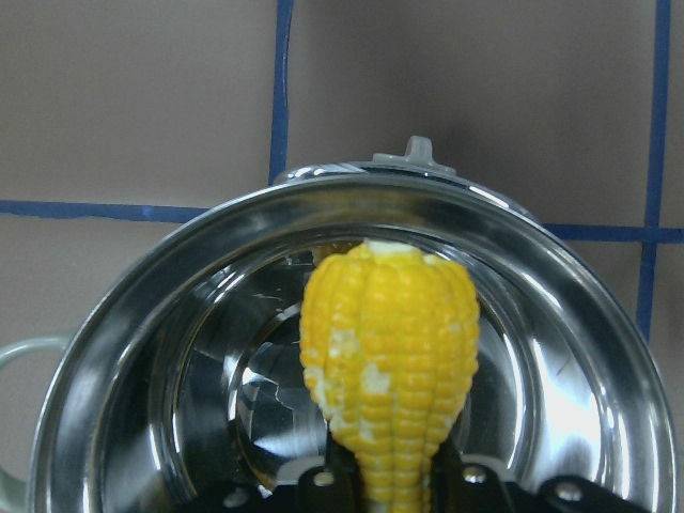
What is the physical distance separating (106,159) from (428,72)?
0.193m

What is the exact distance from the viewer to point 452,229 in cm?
16.8

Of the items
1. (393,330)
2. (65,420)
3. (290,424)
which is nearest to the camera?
(393,330)

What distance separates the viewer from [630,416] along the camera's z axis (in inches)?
7.00

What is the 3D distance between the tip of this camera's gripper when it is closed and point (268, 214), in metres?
0.081

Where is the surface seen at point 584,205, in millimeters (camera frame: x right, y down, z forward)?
(141, -30, 293)

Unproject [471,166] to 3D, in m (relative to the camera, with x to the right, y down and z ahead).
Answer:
(0.073, -0.052, 0.290)

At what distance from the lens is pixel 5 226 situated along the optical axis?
286mm

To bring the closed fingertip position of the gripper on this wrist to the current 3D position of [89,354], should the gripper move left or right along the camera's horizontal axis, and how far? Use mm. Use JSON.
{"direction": "left", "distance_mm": 95}

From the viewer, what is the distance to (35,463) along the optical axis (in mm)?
160

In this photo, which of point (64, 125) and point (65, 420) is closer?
point (65, 420)

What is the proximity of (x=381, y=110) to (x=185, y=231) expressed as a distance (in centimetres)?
16.9

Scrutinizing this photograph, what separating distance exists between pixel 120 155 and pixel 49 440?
175 millimetres

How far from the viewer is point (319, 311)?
0.128m

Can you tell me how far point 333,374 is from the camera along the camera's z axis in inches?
4.76

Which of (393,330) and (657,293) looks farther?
(657,293)

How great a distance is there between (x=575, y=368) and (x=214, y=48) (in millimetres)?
249

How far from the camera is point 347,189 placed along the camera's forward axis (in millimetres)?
161

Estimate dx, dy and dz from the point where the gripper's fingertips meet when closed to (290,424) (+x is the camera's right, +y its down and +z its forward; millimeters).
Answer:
(-43, 34, 110)

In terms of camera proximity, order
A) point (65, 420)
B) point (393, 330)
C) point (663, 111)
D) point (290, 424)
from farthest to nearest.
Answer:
point (663, 111) > point (290, 424) > point (65, 420) > point (393, 330)

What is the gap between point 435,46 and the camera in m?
0.285

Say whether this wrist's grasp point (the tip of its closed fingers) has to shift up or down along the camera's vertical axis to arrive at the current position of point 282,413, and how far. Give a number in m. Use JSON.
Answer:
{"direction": "down", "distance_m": 0.028}

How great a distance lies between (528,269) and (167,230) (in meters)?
0.206

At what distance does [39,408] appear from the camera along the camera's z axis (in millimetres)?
295

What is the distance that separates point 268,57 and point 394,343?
22.0cm

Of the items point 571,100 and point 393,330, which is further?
point 571,100

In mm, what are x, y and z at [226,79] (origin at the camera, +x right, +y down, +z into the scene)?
(-69, -101, 284)
